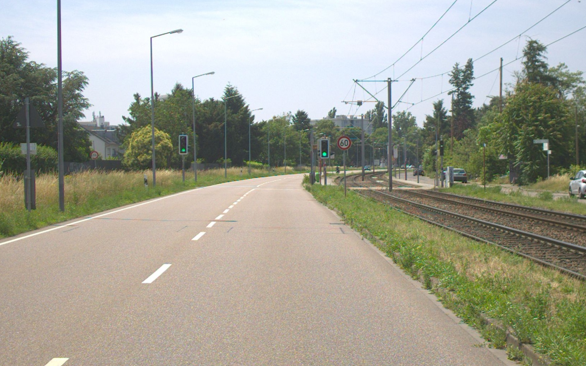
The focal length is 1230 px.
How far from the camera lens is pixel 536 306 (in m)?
12.2

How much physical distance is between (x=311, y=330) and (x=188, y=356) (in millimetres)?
1864

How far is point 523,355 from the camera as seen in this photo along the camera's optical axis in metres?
9.65

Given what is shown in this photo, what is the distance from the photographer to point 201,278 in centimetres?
1666

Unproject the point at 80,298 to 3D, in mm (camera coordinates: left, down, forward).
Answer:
(2437, 1309, 14146)

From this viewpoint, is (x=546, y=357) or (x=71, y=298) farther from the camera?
(x=71, y=298)

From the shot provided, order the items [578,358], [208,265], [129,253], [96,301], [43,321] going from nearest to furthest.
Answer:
[578,358]
[43,321]
[96,301]
[208,265]
[129,253]

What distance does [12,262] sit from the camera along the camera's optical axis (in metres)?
19.4

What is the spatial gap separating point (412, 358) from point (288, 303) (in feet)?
13.6

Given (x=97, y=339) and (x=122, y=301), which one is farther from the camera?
(x=122, y=301)

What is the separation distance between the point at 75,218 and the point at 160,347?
22.9 meters

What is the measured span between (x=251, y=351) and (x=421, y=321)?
2656mm

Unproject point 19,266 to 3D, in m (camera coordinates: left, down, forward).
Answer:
(4.09, 1.25, 18.48)

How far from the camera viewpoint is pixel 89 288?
1522cm

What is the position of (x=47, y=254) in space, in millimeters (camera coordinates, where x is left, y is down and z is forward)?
(4155, 1197, 20895)

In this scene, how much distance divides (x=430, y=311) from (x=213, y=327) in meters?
2.66

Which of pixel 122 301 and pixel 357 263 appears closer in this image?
pixel 122 301

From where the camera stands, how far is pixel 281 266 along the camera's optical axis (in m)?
18.7

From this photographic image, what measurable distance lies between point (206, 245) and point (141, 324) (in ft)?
38.2

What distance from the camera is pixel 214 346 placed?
10.5 meters

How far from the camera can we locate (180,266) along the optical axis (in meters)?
18.6

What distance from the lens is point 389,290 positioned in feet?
50.4

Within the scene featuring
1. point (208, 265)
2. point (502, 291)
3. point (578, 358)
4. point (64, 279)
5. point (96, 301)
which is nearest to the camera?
point (578, 358)
